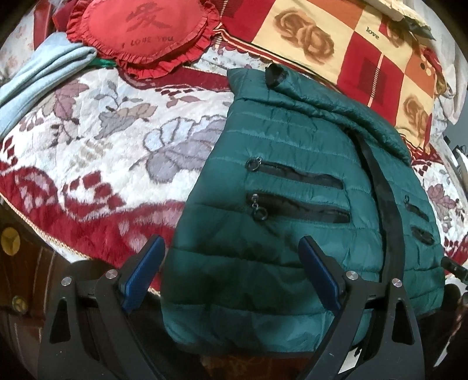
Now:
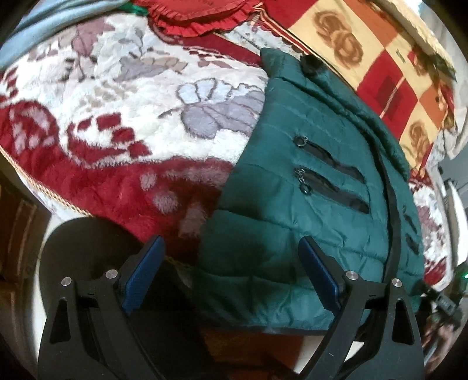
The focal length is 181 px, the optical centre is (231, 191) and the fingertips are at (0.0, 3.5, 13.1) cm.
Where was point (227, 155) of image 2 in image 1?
[182, 196]
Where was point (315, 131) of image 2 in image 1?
[275, 148]
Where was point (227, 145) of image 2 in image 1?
[183, 186]
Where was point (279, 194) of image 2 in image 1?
[228, 226]
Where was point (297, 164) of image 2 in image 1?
[249, 190]
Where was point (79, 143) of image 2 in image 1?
[72, 201]
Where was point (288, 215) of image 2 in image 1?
[240, 246]
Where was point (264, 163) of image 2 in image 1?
[209, 199]
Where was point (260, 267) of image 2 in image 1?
[217, 297]
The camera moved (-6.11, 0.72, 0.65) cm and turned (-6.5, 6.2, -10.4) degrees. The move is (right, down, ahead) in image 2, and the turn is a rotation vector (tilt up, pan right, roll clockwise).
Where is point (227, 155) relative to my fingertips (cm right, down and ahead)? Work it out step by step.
Match in image 1: (182, 196)
Lens distortion: small
With the camera's turn undone = (182, 196) rotated by (6.5, -6.2, 10.4) degrees = (162, 164)
Parallax in x = 162 − 227 = -65 px
Pixels from centre = 162 − 231 = -69 px
Depth = (focal length × move right − pixels from centre × move ahead) ÷ parallax = (181 × (-6.11) − (-69) × 0.65) ÷ (-65) = (-1105.91 − (-44.85)) ÷ (-65) = -1061.06 ÷ (-65) = 16.3 cm
Right of the camera = (x − centre x) × depth ÷ focal length = (227 − 231) × 16.3 ÷ 181 = -0.4 cm
Down from the camera = (y − centre y) × depth ÷ focal length = (155 − 191) × 16.3 ÷ 181 = -3.2 cm
Offset = (right, down, depth) − fingertips = (-0.4, -3.2, 16.3) − (0.0, 3.5, 13.1) = (-0.4, -6.7, 3.2) cm
Between the fingers? no
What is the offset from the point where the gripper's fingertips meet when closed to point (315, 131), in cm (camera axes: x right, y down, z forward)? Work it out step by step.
Match in image 1: (275, 148)
Lens distortion: too large to triangulate
Depth by eye ≈ 19.3 cm
Right of the camera ≈ 10.2 cm
Down from the camera ≈ -7.2 cm
Offset = (right, down, depth) − fingertips = (10.2, -7.2, 19.3) − (0.0, 3.5, 13.1) = (10.2, -10.7, 6.2) cm
Between the fingers? no
